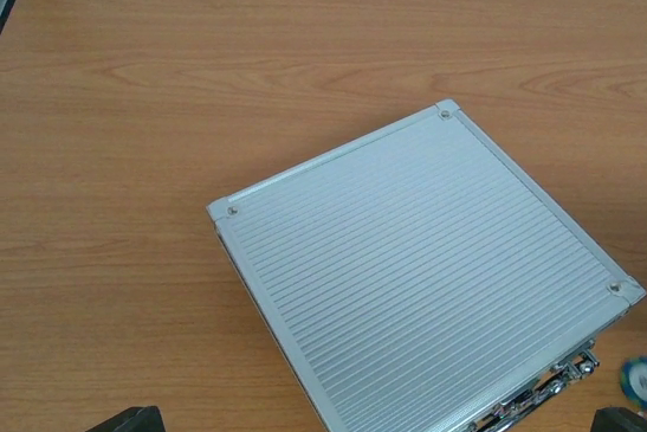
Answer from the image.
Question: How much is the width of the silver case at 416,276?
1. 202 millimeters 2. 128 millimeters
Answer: 1. 202 millimeters

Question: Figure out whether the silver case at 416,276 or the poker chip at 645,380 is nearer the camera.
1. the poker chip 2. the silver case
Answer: 2. the silver case

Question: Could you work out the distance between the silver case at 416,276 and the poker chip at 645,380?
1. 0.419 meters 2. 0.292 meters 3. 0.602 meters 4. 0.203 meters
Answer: 4. 0.203 meters

